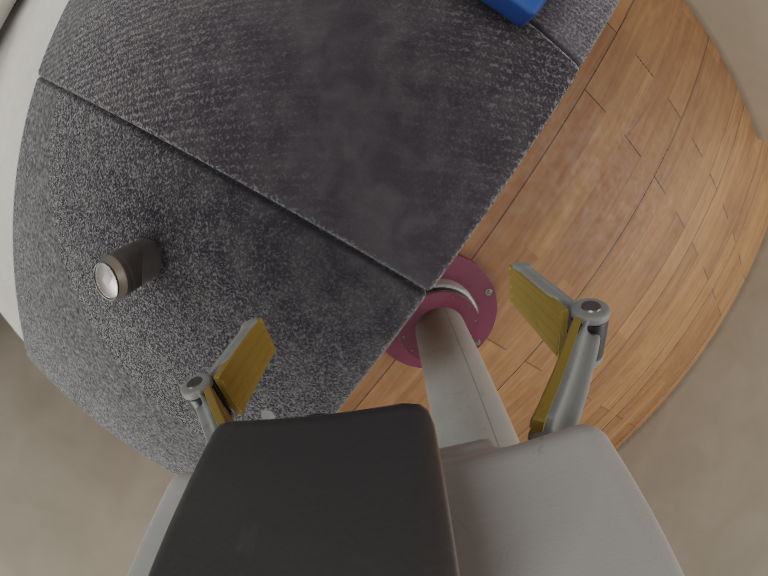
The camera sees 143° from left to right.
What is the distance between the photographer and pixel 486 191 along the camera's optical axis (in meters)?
0.37

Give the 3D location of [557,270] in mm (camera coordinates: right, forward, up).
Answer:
(692, 1095, 70)

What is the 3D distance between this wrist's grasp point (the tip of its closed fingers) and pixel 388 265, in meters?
0.24

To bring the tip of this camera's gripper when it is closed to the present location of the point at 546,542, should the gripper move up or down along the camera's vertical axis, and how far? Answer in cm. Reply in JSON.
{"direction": "down", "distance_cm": 2.2}

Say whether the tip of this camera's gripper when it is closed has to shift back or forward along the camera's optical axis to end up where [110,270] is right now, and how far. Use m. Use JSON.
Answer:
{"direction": "forward", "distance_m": 0.117}

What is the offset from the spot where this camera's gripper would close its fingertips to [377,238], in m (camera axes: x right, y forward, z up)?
(-0.009, 0.218, 0.076)

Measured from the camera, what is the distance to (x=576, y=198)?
98.1cm

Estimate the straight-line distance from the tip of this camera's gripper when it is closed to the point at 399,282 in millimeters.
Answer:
249

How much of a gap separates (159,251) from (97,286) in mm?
115

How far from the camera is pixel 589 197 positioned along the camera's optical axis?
3.207ft

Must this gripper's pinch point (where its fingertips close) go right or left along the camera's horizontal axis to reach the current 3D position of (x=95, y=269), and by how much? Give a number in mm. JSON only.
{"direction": "left", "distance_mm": 392}

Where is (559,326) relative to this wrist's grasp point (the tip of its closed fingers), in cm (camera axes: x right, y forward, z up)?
(7.1, -6.1, -0.3)

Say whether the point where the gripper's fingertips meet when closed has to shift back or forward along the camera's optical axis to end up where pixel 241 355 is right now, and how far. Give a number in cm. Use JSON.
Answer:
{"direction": "back", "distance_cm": 3.0}

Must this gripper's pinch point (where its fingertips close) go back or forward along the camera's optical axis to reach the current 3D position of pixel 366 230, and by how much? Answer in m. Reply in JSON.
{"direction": "forward", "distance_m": 0.214}

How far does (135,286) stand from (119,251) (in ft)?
0.18

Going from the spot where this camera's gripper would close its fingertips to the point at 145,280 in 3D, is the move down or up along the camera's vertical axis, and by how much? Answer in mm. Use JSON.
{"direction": "up", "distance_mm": 24}

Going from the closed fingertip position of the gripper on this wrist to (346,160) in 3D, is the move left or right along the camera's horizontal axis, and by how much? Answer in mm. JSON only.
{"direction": "left", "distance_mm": 46}

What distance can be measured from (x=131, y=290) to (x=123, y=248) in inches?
2.41

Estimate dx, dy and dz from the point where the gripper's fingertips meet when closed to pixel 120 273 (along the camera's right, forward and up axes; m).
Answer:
(-0.345, 0.126, 0.032)

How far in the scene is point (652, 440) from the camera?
142.2 centimetres
